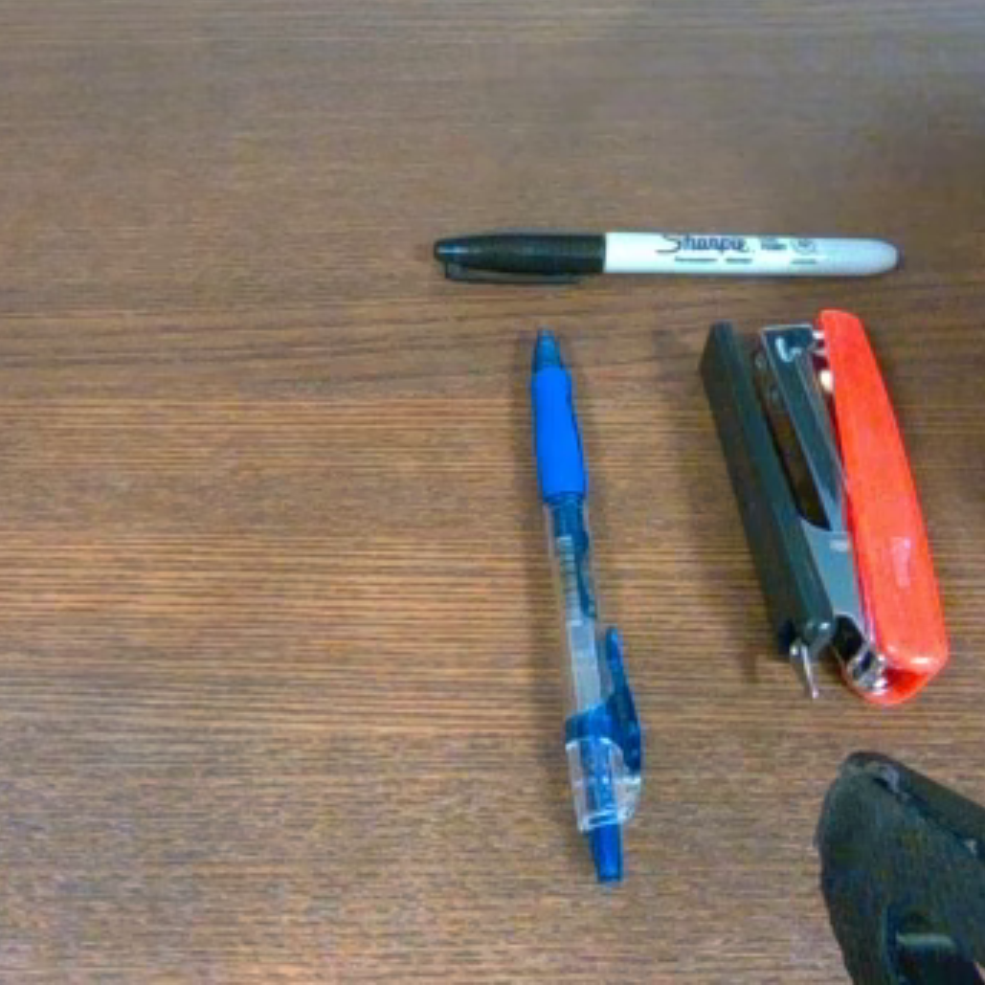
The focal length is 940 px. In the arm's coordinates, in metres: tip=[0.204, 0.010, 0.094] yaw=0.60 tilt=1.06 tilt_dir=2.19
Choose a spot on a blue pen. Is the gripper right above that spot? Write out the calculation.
Blue pen: at (601, 716)
Going straight down, the gripper lands at: (398, 952)
Offset right in the picture ≈ 0.044 m
Offset up in the picture ≈ 0.044 m
Picture right, in the arm's axes = (cos(yaw), sin(yaw)) = (cos(0.60), sin(0.60)) = (0.825, 0.565)
Picture up, in the arm's axes = (-sin(yaw), cos(yaw)) = (-0.565, 0.825)
Move = offset right × picture right + offset up × picture up = 0.044 × (0.825, 0.565) + 0.044 × (-0.565, 0.825) = (0.011, 0.061) m
Goal = tip + move = (0.204, 0.010) + (0.011, 0.061) = (0.215, 0.071) m
Distance to move = √(0.011² + 0.061²) = 0.062 m
Lined up (within 0.02 m)? 0.062 ≥ 0.02, so no
